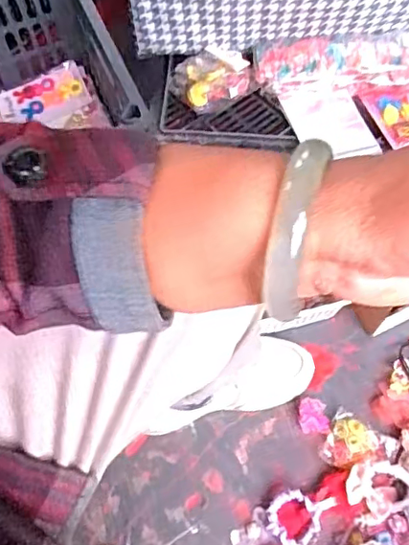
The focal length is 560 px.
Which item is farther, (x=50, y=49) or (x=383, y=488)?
(x=50, y=49)

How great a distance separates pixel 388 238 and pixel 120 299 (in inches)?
4.55

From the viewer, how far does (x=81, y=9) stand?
81.5 cm

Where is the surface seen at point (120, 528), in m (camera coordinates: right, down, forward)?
(-0.100, 0.305, 0.704)

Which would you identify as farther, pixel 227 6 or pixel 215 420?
pixel 215 420

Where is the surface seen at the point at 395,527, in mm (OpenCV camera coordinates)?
(224, 297, 677)

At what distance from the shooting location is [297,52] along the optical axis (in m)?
0.70

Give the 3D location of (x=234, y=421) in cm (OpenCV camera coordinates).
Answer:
(4.0, 19.5, 75.7)

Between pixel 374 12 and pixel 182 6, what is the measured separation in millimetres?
249

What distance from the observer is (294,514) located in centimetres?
68.5

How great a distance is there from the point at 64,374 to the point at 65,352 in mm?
13

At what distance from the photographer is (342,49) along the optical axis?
699mm

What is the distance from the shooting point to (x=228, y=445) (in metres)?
0.74

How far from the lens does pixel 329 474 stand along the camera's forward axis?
705 mm

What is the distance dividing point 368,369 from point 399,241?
62.7cm

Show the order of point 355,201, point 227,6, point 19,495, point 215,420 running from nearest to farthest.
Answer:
1. point 355,201
2. point 19,495
3. point 227,6
4. point 215,420

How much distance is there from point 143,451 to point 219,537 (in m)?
0.14

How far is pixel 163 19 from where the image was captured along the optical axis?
710mm

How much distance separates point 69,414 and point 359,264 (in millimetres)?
215

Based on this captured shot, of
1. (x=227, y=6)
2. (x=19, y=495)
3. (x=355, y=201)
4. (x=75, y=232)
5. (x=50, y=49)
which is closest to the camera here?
(x=355, y=201)

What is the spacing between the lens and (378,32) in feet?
2.40

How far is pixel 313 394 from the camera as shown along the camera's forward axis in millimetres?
758
